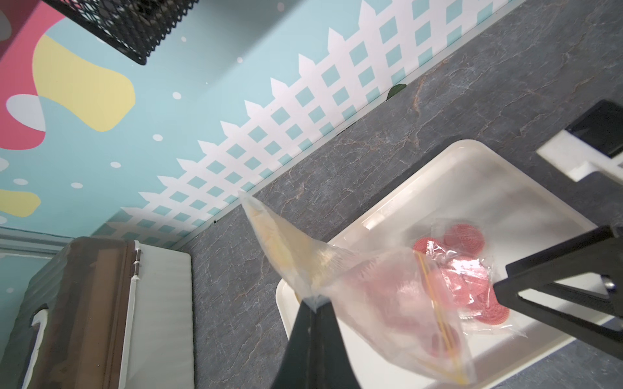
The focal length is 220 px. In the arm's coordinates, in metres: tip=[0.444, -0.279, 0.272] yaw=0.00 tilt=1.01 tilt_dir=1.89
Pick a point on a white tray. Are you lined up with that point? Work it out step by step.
White tray: pixel (468, 184)
Where the gripper would land if it went straight down: (397, 306)
Offset right in the image ≈ 0.124 m
Offset up in the image ≈ 0.147 m
Image right, in the arm's axes = (cos(yaw), sin(yaw)) = (cos(0.00), sin(0.00)) = (1.000, 0.000)
Image up, in the arm's axes = (-sin(yaw), cos(yaw)) = (0.000, 1.000)
Move = offset right · image right + offset up · image up = 0.124 · (1.000, 0.000) + 0.147 · (0.000, 1.000) = (0.124, 0.147) m
Target = tip + move = (0.444, -0.279) + (0.124, 0.147) = (0.568, -0.132) m
Length of the move = √(0.124² + 0.147²) = 0.192 m
Lined up (within 0.02 m)? 0.192 ≥ 0.02, so no
